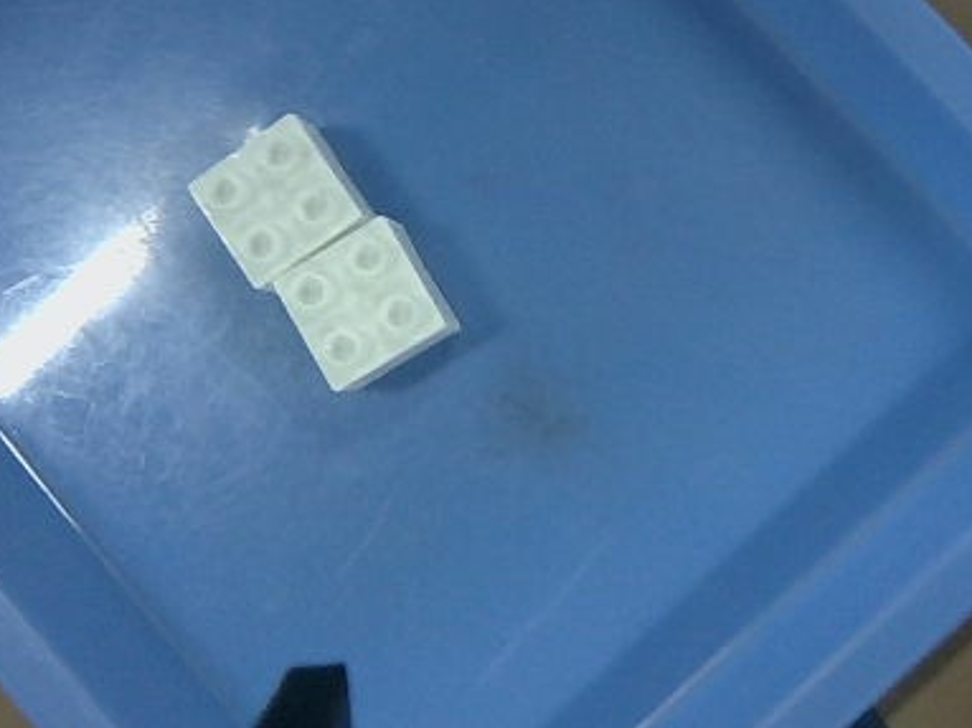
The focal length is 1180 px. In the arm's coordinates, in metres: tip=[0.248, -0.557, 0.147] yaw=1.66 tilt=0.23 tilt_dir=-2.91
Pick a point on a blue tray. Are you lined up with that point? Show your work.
Blue tray: at (818, 338)
Going straight down, the gripper lands at: (686, 550)
Gap right in the picture: about 0.036 m
Gap up in the picture: about 0.053 m
Picture right, in the arm's axes = (cos(yaw), sin(yaw)) = (cos(1.66), sin(1.66)) = (-0.089, 0.996)
Picture up, in the arm's axes = (-sin(yaw), cos(yaw)) = (-0.996, -0.089)
Move = gap right * picture right + gap up * picture up = 0.036 * (-0.089, 0.996) + 0.053 * (-0.996, -0.089) = (-0.056, 0.031) m
New position = tip + move = (0.248, -0.557) + (-0.056, 0.031) = (0.192, -0.526) m
Distance to move = sqrt((-0.056)^2 + 0.031^2) = 0.064 m
Lined up (within 0.02 m)? 0.064 >= 0.02, so no
